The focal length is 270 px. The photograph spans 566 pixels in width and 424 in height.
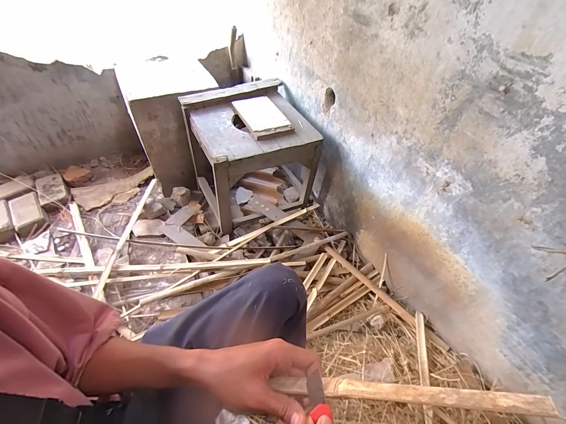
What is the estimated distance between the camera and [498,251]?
0.659 metres

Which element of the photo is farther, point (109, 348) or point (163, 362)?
point (109, 348)

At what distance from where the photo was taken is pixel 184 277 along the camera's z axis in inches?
39.53

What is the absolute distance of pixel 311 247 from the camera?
113.7 cm

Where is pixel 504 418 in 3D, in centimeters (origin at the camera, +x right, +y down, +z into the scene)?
(62.2, 57.9, 76.3)

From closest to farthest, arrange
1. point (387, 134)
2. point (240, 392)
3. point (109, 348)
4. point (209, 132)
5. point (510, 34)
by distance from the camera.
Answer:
point (240, 392) < point (109, 348) < point (510, 34) < point (387, 134) < point (209, 132)

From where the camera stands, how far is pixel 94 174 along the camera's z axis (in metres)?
1.390

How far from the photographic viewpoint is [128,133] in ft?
4.628

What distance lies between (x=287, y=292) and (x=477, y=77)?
1.947 ft

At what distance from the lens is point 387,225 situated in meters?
0.963

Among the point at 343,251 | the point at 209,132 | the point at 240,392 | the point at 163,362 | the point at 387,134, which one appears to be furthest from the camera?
the point at 343,251

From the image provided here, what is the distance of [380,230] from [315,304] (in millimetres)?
364

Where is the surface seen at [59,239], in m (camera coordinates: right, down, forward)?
(-0.930, 0.115, 1.130)

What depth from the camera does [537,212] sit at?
1.853ft

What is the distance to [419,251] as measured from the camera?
88.2 cm

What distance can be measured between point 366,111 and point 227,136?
49.2cm

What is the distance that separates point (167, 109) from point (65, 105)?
1.817 ft

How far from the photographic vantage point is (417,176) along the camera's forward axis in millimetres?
789

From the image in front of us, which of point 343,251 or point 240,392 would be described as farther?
point 343,251

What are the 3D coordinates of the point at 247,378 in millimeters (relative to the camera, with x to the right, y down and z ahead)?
(-40, 187, 305)

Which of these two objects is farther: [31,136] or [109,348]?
[31,136]

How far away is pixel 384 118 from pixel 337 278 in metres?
0.614

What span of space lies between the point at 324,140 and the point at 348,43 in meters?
0.350
